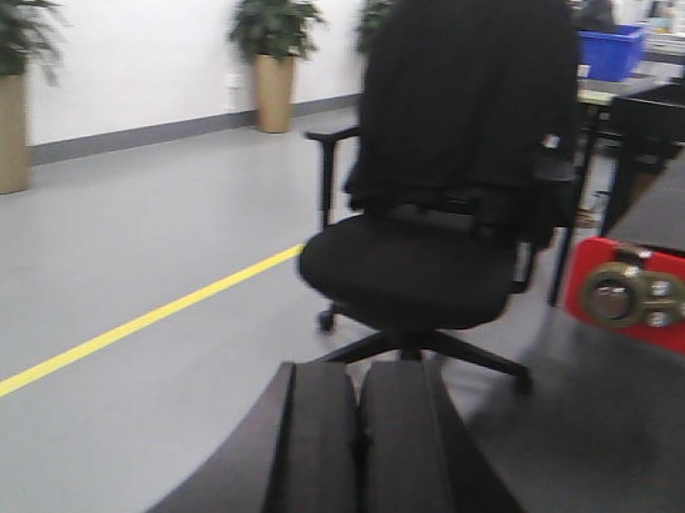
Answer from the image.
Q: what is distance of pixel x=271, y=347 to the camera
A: around 6.4 feet
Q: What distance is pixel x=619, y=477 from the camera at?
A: around 4.8 feet
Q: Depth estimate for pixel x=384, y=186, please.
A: around 5.5 feet
